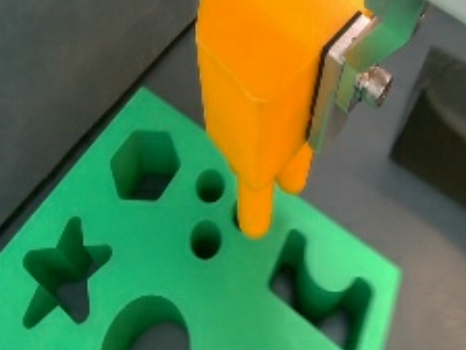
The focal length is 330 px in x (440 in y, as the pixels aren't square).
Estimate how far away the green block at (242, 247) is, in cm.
22.2
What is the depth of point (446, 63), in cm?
33.6
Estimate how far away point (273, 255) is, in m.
0.218
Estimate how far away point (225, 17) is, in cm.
11.9
